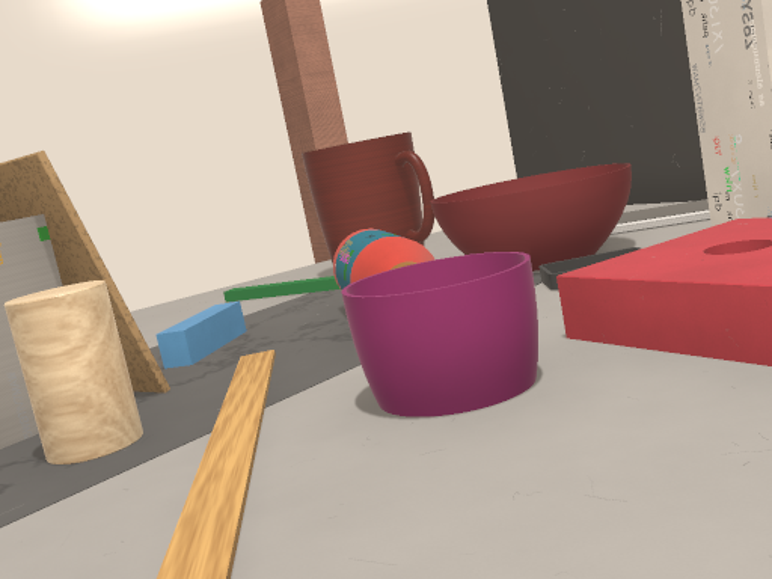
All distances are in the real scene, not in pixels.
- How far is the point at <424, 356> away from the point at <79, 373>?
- Around 14.7 cm.
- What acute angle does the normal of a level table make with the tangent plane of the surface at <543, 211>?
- Around 17 degrees.
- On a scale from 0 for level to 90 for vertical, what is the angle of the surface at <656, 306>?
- Around 90 degrees.
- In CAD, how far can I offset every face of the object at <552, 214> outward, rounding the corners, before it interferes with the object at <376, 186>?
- Around 2.3 cm.
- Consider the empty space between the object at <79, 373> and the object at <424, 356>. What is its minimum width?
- Around 10.3 cm.
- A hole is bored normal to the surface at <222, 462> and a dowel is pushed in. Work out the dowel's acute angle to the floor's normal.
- Around 0 degrees.
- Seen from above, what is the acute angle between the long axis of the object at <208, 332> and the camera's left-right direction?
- Around 75 degrees.
